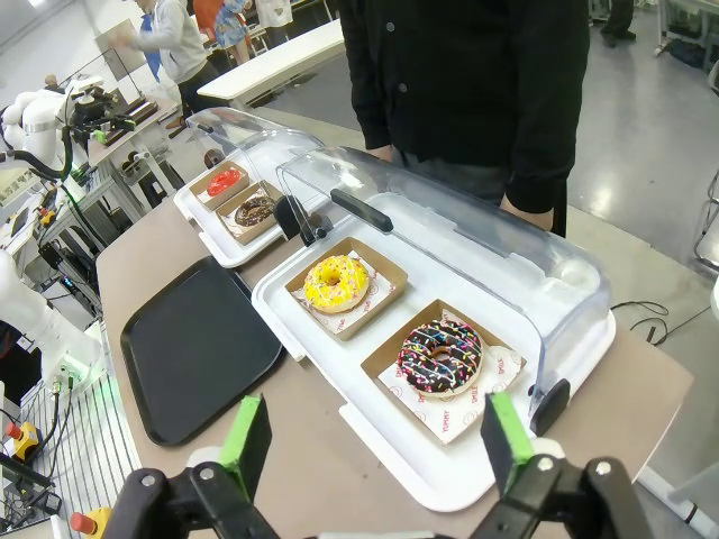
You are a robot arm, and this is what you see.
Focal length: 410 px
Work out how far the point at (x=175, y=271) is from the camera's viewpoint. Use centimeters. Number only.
81.6

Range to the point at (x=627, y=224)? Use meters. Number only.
1.284

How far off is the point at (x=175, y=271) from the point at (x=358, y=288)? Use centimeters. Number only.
47.7

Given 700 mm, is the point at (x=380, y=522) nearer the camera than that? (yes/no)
Yes

